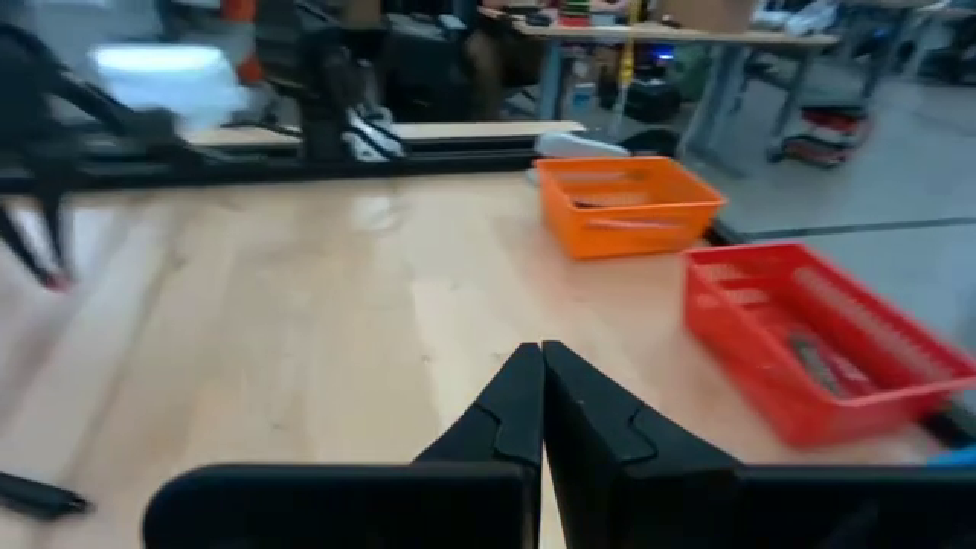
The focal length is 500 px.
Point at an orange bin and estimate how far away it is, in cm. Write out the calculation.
Pixel: (635, 208)
Edge pixels: (544, 209), (721, 206)
Size in the image = √((721 − 544)² + (209 − 206)²) = 177 px
Real size ≈ 15.9 cm
Depth = focal length × real size / size in the image = 500 × 15.9 / 177 = 44.9 cm
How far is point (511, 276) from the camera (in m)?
0.423
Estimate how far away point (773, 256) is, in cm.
38.7
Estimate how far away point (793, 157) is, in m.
3.190
